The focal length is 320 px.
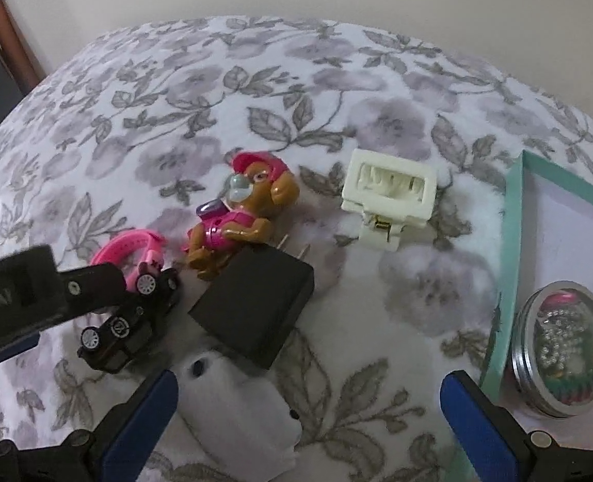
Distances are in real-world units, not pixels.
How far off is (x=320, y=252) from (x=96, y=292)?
0.391 feet

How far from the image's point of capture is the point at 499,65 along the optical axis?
283 mm

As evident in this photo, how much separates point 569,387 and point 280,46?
393mm

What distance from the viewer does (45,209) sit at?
0.23m

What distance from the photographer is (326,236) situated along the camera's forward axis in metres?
0.18

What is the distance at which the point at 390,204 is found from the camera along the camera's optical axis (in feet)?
0.54

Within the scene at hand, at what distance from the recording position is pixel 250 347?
127 mm

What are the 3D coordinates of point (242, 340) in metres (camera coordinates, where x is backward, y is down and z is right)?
(-0.129, 0.042, -0.023)

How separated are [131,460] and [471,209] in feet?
0.71

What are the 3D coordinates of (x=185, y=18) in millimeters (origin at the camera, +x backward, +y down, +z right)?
(-438, -401, -197)

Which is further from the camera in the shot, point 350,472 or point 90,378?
point 90,378

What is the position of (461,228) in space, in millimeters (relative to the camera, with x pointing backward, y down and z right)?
(-179, -10, 102)

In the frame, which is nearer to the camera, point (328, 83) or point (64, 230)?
point (64, 230)

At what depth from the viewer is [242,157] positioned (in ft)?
0.58

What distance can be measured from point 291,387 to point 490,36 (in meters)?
0.42

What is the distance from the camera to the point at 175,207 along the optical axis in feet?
0.69

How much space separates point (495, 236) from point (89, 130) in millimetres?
396

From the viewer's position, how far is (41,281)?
0.212 ft

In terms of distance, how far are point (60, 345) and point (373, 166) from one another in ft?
0.77

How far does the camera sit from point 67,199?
23.3cm

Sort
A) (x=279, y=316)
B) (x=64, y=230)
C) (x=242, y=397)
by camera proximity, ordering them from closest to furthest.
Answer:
(x=242, y=397)
(x=279, y=316)
(x=64, y=230)

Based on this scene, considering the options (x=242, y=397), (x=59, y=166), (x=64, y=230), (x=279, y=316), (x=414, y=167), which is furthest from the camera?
(x=59, y=166)

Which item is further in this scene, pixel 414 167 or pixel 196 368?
pixel 414 167
